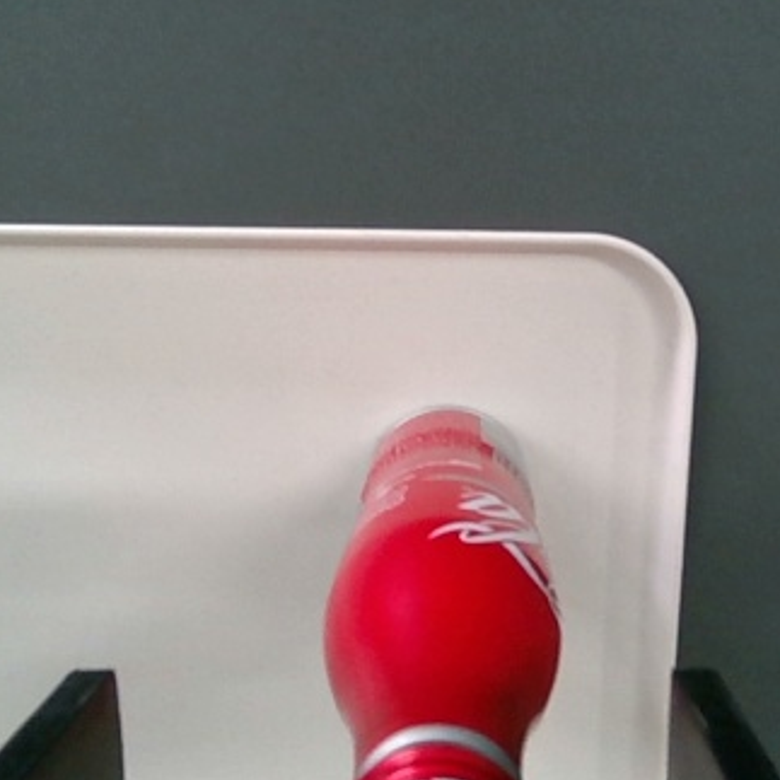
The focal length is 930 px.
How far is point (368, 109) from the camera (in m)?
0.285
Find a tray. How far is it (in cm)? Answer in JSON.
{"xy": [25, 486], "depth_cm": 30.6}
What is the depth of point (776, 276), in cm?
29.6
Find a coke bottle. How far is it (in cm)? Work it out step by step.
Pixel: (438, 658)
Opposite edges: (329, 677), (554, 677)
Apparent size = 554 - 329 = 225 px
Physical size ≈ 4.2 cm
Depth = focal length × physical size / apparent size = 930 × 4.2 / 225 = 17.4 cm
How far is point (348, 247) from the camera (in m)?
0.293
